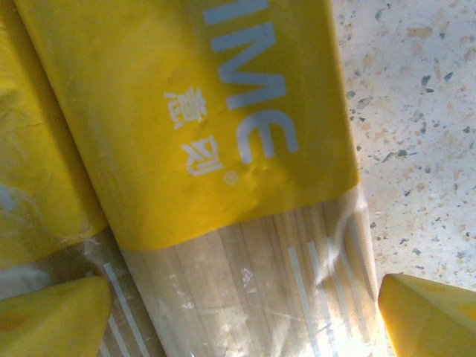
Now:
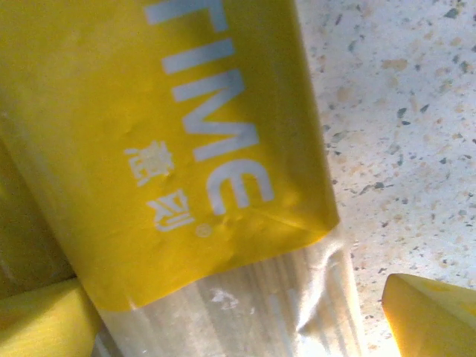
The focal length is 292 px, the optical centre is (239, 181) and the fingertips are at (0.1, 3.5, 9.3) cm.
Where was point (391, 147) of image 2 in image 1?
[415, 115]
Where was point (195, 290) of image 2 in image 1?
[218, 237]
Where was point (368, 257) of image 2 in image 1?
[390, 227]
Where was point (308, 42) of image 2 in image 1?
[337, 9]
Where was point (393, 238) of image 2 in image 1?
[415, 207]
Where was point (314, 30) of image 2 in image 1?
[343, 0]
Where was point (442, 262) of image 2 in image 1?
[465, 234]
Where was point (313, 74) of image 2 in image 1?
[340, 40]
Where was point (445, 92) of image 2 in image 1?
[470, 60]
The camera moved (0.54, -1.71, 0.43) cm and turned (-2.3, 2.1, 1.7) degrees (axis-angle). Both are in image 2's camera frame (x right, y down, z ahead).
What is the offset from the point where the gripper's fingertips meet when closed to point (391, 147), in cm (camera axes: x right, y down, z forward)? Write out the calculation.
In image 1: (415, 115)
Lens distortion: small
Corrected for the turn = (415, 115) rotated by (2.3, -2.1, -1.7) degrees = (400, 99)
Disparity in y = 99 - 147 = -48 px
Pixels from centre = 99 - 181 = -82 px
Depth = (focal length · move down - pixels from centre · move ahead) / disparity = (292 · (-1.71) - (-82) · 0.43) / (-48) = (-499.32 - (-35.26)) / (-48) = -464.06 / (-48) = 9.7 cm
Right of the camera = (x - centre x) · depth / focal length = (391 - 239) · 9.7 / 292 = 5.0 cm
Down from the camera = (y - centre y) · depth / focal length = (147 - 181) · 9.7 / 292 = -1.1 cm
Offset = (right, down, depth) - fingertips = (5.0, -1.1, 9.7) - (0.1, 3.5, 9.3) = (4.9, -4.6, 0.4) cm
Between the fingers? no
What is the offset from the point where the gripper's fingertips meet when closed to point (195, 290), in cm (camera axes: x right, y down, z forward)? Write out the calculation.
In image 1: (218, 237)
Lens distortion: small
Corrected for the turn = (218, 237) rotated by (2.3, -2.1, -1.7) degrees = (209, 226)
Disparity in y = 226 - 290 = -64 px
Pixels from centre = 226 - 181 = 45 px
Depth = (focal length · move down - pixels from centre · move ahead) / disparity = (292 · (-1.71) - 45 · 0.43) / (-64) = (-499.32 - 19.35) / (-64) = -518.67 / (-64) = 8.1 cm
Right of the camera = (x - centre x) · depth / focal length = (195 - 239) · 8.1 / 292 = -1.2 cm
Down from the camera = (y - centre y) · depth / focal length = (290 - 181) · 8.1 / 292 = 3.0 cm
Offset = (right, down, depth) - fingertips = (-1.2, 3.0, 8.1) - (0.1, 3.5, 9.3) = (-1.3, -0.5, -1.2) cm
Between the fingers? yes
